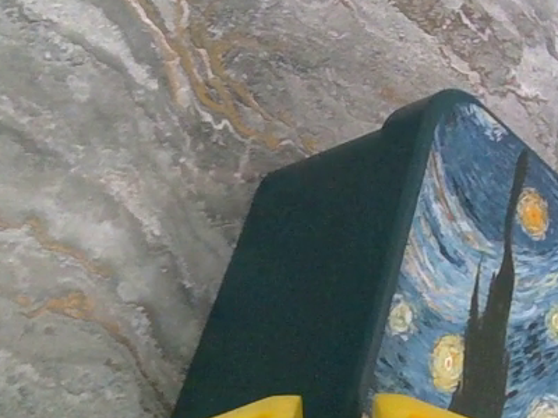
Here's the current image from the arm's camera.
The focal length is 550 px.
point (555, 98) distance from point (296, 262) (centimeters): 23.2
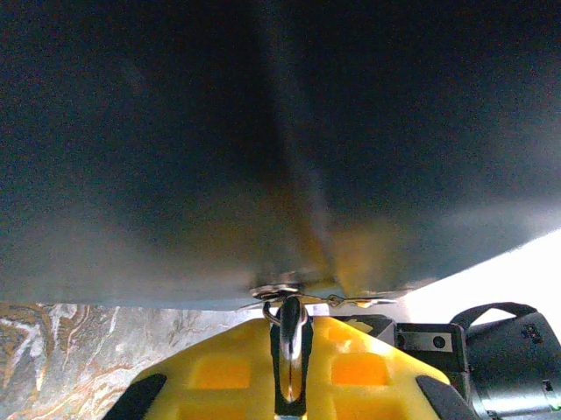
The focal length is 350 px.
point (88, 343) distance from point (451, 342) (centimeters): 16.5
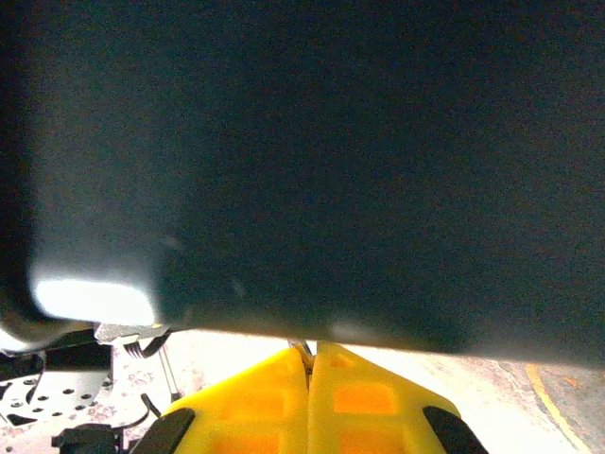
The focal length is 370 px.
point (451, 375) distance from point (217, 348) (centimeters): 28.1
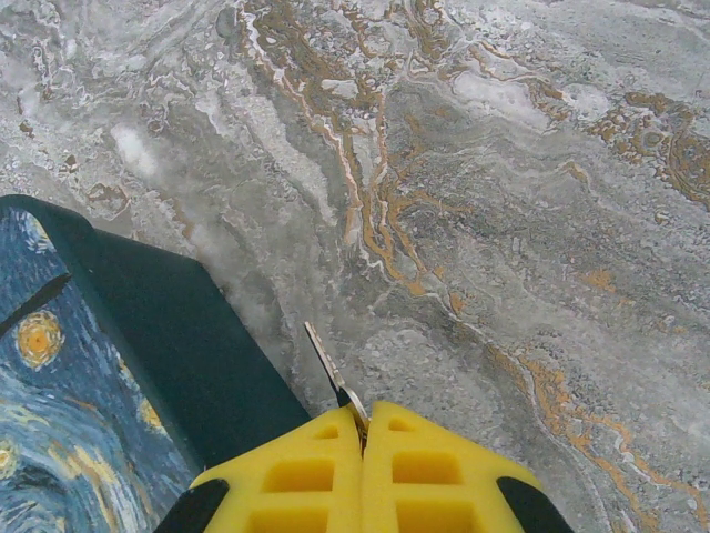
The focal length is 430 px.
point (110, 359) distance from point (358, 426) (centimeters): 5.5
